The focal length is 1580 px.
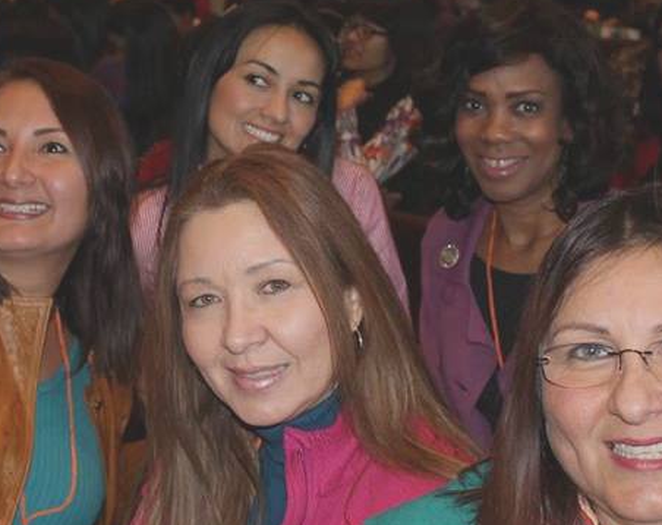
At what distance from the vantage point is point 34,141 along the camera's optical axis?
310 centimetres

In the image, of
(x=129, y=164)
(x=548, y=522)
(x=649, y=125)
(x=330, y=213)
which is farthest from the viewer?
(x=649, y=125)

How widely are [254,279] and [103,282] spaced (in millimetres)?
825

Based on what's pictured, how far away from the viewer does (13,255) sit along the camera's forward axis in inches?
121

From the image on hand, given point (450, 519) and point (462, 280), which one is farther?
point (462, 280)

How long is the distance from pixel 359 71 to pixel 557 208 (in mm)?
2634

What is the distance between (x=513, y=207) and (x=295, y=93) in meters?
0.59

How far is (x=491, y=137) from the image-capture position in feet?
11.9

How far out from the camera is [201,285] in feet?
8.17

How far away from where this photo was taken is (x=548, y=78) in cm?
365

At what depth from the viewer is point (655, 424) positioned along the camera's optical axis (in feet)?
6.46

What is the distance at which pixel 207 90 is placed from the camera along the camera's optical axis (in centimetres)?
378

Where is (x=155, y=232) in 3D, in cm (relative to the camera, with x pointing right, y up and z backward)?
(-40, 7, -366)

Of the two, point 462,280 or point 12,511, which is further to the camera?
point 462,280

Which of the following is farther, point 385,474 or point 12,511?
point 12,511

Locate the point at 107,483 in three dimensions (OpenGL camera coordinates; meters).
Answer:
(-0.45, -0.44, -3.19)

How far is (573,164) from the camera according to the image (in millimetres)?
3657

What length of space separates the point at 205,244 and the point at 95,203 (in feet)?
2.30

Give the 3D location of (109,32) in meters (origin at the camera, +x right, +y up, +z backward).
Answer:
(-0.96, 0.99, -6.86)

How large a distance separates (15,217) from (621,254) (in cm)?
141

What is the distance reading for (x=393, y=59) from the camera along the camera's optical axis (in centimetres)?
612

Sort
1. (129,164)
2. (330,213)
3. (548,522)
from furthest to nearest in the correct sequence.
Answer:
(129,164) → (330,213) → (548,522)

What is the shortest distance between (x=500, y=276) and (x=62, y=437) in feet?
3.51
